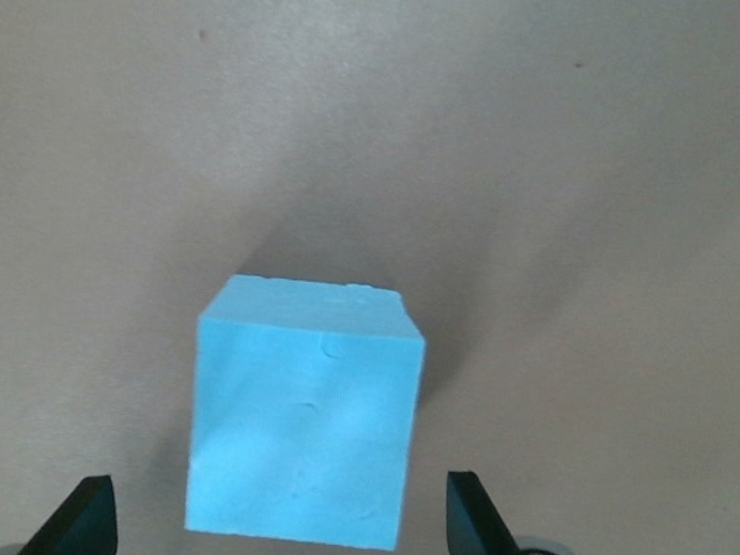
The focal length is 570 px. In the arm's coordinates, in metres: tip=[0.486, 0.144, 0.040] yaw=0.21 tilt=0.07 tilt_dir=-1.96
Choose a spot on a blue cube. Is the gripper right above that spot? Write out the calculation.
Blue cube: at (304, 415)
Going straight down, the gripper lands at: (281, 484)
Error right in the picture ≈ 0.007 m
Error up in the picture ≈ 0.024 m
Picture right, in the arm's axes = (cos(yaw), sin(yaw)) = (cos(0.21), sin(0.21)) = (0.978, 0.208)
Picture up, in the arm's axes = (-sin(yaw), cos(yaw)) = (-0.208, 0.978)
Move = error right × picture right + error up × picture up = 0.007 × (0.978, 0.208) + 0.024 × (-0.208, 0.978) = (0.002, 0.025) m
Target = tip + move = (0.486, 0.144) + (0.002, 0.025) = (0.488, 0.169) m
Length of the move = √(0.002² + 0.025²) = 0.025 m
Lined up (within 0.02 m)? 0.025 ≥ 0.02, so no
